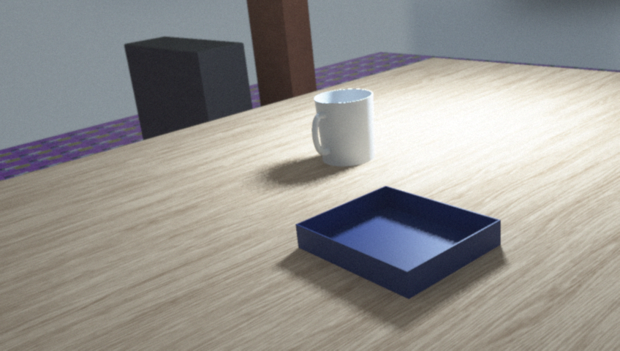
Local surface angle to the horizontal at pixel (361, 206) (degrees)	90
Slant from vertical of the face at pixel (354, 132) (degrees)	2
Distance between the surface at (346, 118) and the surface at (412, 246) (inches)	12
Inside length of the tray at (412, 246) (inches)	7
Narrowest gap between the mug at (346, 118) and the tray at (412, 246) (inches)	7
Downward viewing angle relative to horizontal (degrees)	20
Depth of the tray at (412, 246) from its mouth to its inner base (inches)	1
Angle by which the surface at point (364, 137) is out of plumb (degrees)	2
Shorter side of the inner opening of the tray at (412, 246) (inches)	6
